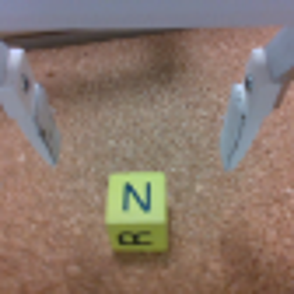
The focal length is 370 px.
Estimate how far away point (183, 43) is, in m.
0.366
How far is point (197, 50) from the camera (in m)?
0.357
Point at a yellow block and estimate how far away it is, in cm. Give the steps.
Location: (138, 211)
Edge pixels: (136, 173), (136, 250)
Apparent size = 250 - 173 = 77 px
Actual size ≈ 4.5 cm
Depth = focal length * actual size / apparent size = 370 * 4.5 / 77 = 21.6 cm
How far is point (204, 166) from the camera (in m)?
0.264
